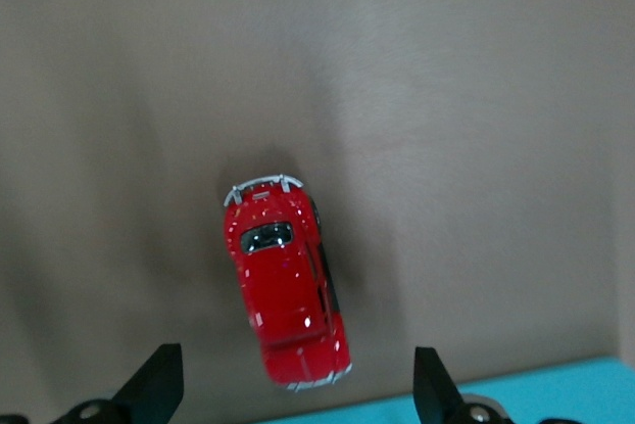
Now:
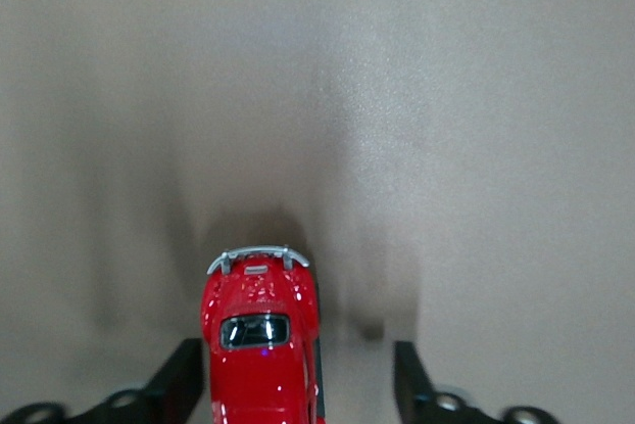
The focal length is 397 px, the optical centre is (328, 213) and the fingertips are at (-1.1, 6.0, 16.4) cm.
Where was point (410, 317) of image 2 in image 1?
[404, 222]
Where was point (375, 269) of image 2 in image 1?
[366, 185]
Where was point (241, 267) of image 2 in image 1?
[249, 196]
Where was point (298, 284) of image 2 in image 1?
[296, 200]
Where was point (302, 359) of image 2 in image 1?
[310, 254]
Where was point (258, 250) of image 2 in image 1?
[260, 180]
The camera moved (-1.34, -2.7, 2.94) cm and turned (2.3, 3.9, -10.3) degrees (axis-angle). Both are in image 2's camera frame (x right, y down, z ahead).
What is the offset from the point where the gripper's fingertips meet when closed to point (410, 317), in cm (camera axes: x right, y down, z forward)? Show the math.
Match in image 1: (404, 222)
Lens distortion: small
Corrected for the turn = (404, 222) rotated by (-2.3, -3.9, 10.3) degrees = (372, 249)
Disparity in y = 249 - 317 = -68 px
Pixels from centre = 249 - 213 = 36 px
Depth = (focal length · move down - pixels from centre · move ahead) / disparity = (397 · (-2.7) - 36 · 2.94) / (-68) = (-1071.9 - 105.84) / (-68) = -1177.74 / (-68) = 17.3 cm
Right of the camera = (x - centre x) · depth / focal length = (410 - 328) · 17.3 / 397 = 3.6 cm
Down from the camera = (y - centre y) · depth / focal length = (317 - 213) · 17.3 / 397 = 4.5 cm
From the fingertips = (right, down, depth) - fingertips = (3.6, 4.5, 17.3) - (-1.1, 6.0, 16.4) = (4.7, -1.5, 0.9) cm
Would the fingertips close on that exact spot? maybe
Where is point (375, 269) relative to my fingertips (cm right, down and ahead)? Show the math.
Match in image 1: (366, 185)
Lens distortion: small
Corrected for the turn = (366, 185) rotated by (-2.3, -3.9, 10.3) degrees = (342, 206)
Disparity in y = 206 - 269 = -63 px
Pixels from centre = 206 - 213 = -7 px
Depth = (focal length · move down - pixels from centre · move ahead) / disparity = (397 · (-2.7) - (-7) · 2.94) / (-63) = (-1071.9 - (-20.58)) / (-63) = -1051.32 / (-63) = 16.7 cm
Right of the camera = (x - centre x) · depth / focal length = (375 - 328) · 16.7 / 397 = 2.0 cm
Down from the camera = (y - centre y) · depth / focal length = (269 - 213) · 16.7 / 397 = 2.4 cm
From the fingertips = (right, down, depth) - fingertips = (2.0, 2.4, 16.7) - (-1.1, 6.0, 16.4) = (3.1, -3.6, 0.3) cm
Would the fingertips close on that exact spot? no
